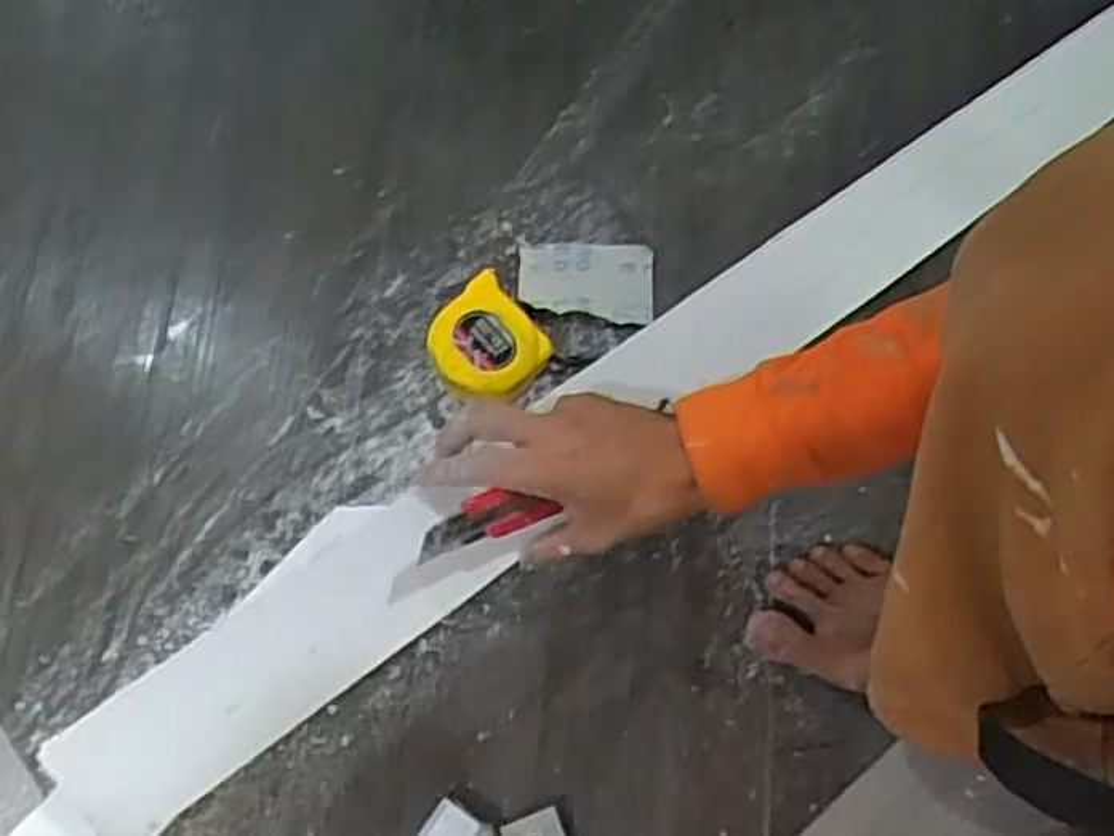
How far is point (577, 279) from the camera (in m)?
0.721
